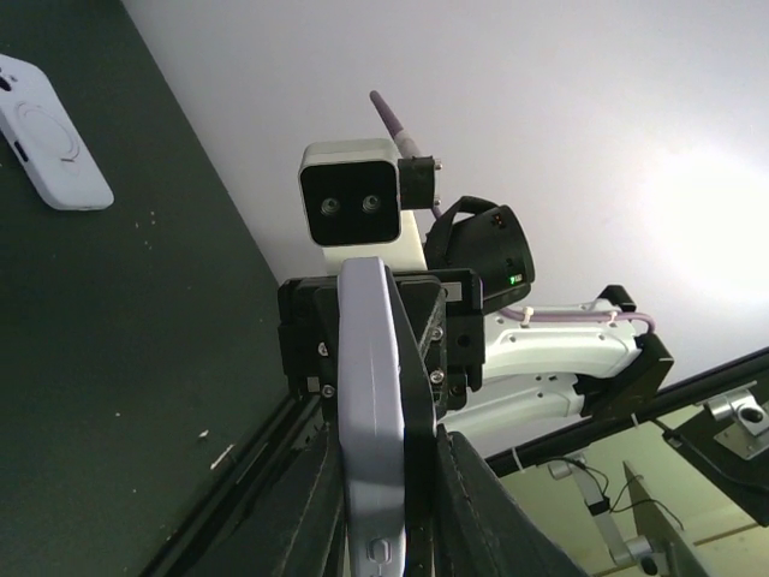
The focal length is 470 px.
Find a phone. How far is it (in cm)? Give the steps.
Pixel: (374, 410)
Edge pixels: (338, 417), (403, 416)
Span in the image = √((403 − 338)² + (417 − 416)²) = 65 px
Actual span ≈ 1.2 cm
Depth = focal length × actual span / span in the image = 470 × 1.2 / 65 = 8.7 cm
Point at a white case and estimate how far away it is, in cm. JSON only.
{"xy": [54, 149], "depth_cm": 42.0}
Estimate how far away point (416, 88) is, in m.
0.728
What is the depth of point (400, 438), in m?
0.083
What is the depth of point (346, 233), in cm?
21.2
